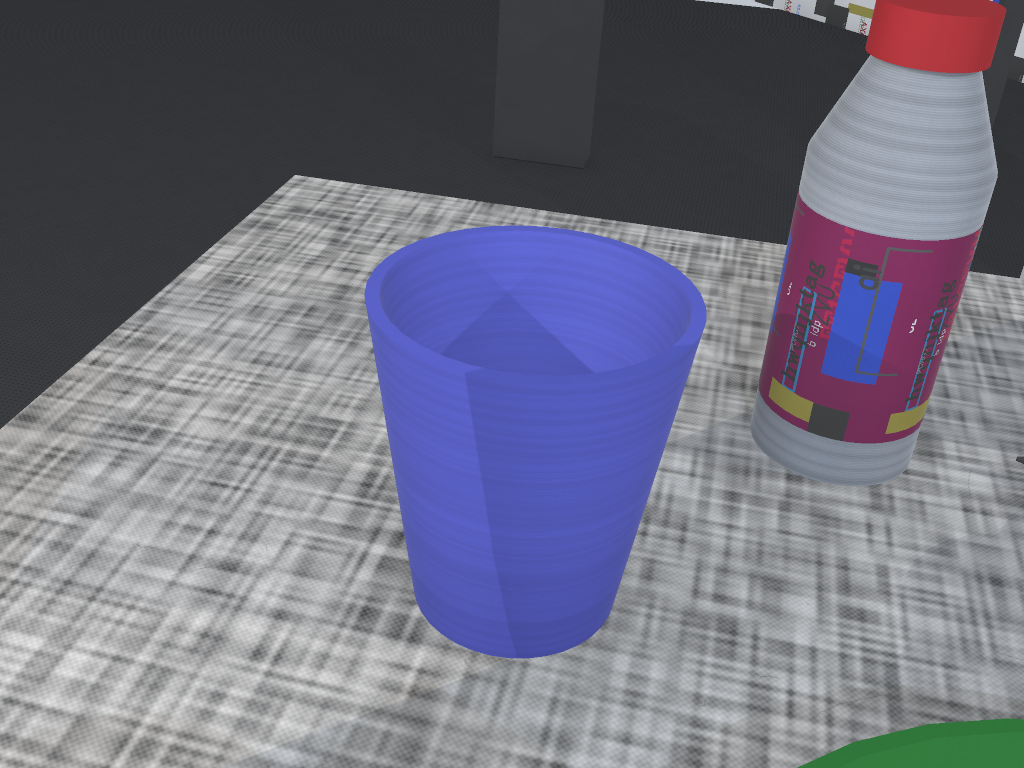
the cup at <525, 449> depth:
205 mm
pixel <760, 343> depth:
379 mm
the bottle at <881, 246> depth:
272 mm
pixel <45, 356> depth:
1737 mm
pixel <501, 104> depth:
2557 mm
